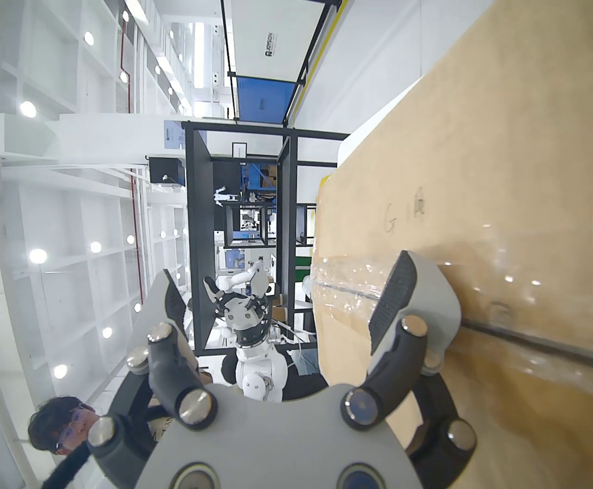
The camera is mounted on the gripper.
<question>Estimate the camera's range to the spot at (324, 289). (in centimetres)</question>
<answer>24.7 cm.</answer>
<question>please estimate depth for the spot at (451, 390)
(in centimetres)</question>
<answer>9.3 cm.</answer>
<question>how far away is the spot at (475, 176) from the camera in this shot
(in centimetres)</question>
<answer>8.4 cm.</answer>
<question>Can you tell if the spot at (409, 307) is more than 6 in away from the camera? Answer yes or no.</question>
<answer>No.</answer>
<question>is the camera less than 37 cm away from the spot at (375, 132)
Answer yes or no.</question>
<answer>Yes.</answer>
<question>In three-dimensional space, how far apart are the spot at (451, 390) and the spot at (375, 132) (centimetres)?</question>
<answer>15.7 cm.</answer>
